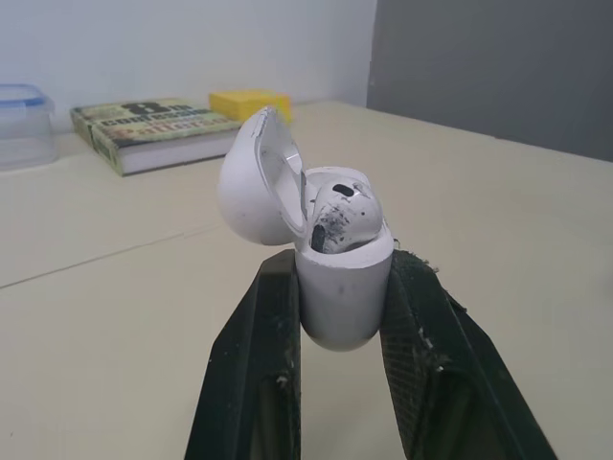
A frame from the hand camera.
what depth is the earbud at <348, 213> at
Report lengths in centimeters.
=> 7.4 centimeters
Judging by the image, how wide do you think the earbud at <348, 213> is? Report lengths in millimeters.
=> 14 millimeters
